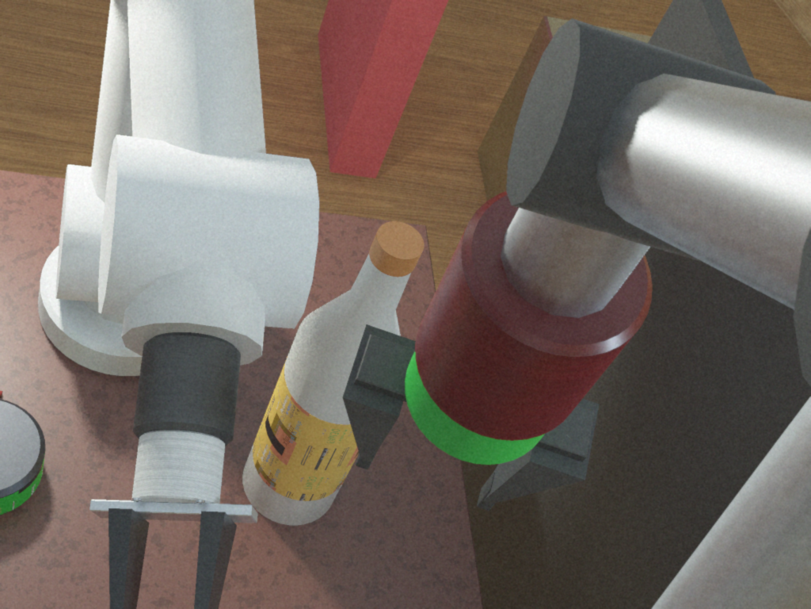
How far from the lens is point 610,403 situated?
1.000 meters

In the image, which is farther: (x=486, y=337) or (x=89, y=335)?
(x=89, y=335)

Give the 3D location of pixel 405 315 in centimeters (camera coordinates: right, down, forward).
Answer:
(0.0, 1.1, 106.6)

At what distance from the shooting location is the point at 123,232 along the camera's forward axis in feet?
2.042

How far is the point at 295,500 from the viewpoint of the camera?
2.855ft

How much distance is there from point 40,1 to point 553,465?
1977 mm

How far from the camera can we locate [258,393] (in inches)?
38.00

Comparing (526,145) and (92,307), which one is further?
(92,307)

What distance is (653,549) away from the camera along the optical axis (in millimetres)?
907

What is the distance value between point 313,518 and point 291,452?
3.94 inches

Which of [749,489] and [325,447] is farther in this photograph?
[325,447]

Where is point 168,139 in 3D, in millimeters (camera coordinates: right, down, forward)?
(-137, -95, 665)

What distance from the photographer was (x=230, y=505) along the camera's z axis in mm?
617

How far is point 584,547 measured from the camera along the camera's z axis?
1018mm

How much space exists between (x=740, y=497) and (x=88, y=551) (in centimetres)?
69.1

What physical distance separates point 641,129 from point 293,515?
2.091 ft

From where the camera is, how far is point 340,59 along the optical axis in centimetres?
216.7
